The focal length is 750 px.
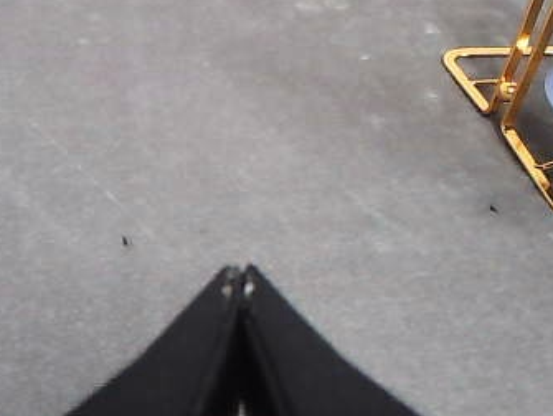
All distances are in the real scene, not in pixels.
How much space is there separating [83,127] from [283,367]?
23.4 cm

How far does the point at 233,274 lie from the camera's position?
0.127m

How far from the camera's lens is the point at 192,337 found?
103mm

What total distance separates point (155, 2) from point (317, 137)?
5.23 inches

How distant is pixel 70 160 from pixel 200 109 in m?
0.065

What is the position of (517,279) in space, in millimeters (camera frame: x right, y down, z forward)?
(86, 25, 278)

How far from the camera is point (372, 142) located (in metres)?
0.326

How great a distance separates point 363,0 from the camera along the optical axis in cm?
42.1

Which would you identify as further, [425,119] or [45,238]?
[425,119]

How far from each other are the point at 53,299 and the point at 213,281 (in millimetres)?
136

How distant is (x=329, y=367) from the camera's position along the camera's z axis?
95 mm

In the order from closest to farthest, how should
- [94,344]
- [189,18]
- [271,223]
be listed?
[94,344]
[271,223]
[189,18]

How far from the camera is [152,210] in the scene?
10.94 inches

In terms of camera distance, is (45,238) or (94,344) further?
(45,238)

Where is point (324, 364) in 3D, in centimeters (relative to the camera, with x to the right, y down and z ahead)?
(0.6, 1.9, 9.6)

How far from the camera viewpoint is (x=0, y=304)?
0.239m

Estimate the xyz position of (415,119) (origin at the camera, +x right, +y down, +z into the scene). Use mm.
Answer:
(63, -40, 342)

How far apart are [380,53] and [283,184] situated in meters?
0.118

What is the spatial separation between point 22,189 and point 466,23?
262 mm

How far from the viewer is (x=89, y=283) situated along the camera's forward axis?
0.250 meters

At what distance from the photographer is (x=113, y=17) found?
37.4 cm

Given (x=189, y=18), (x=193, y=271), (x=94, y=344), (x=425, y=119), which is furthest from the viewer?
(x=189, y=18)

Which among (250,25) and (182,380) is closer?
(182,380)
